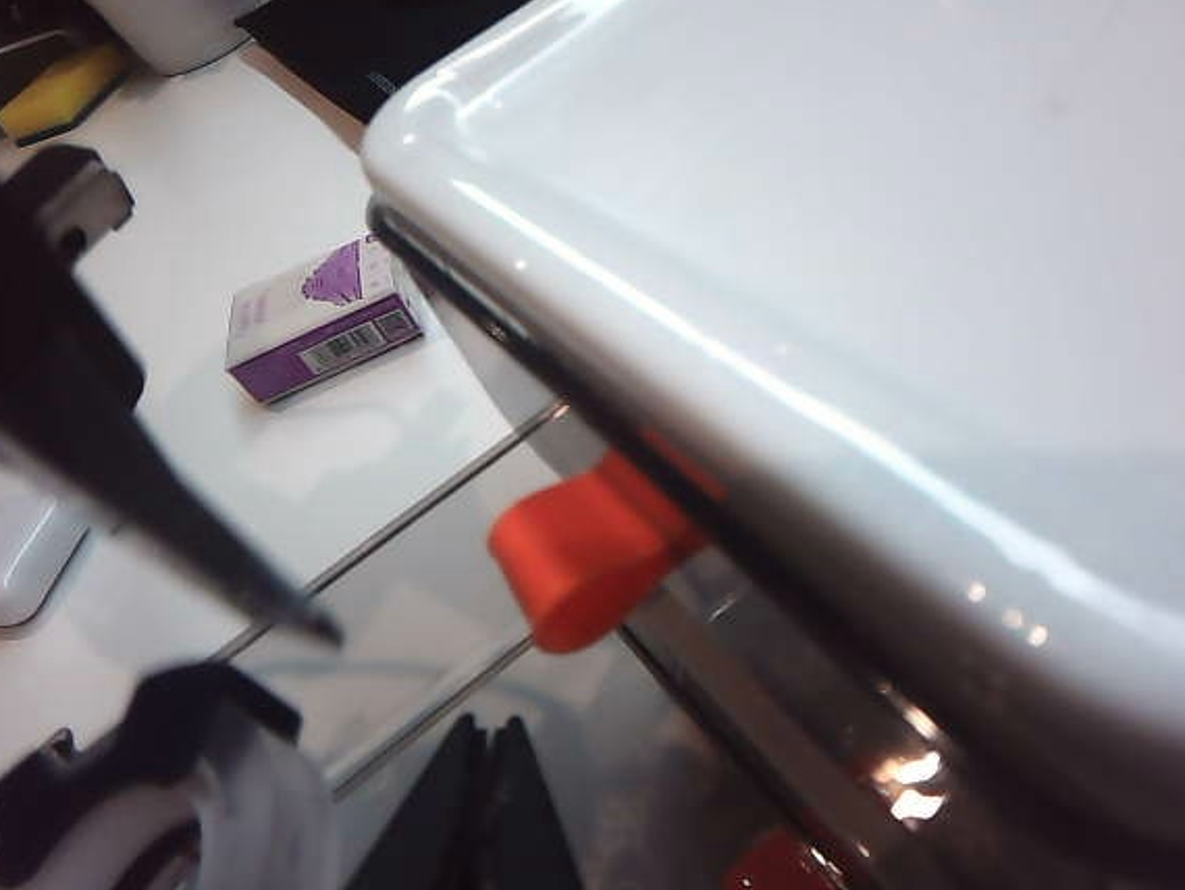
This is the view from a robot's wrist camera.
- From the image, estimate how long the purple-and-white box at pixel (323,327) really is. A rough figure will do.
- 76 mm
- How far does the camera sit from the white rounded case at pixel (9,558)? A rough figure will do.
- 347 mm
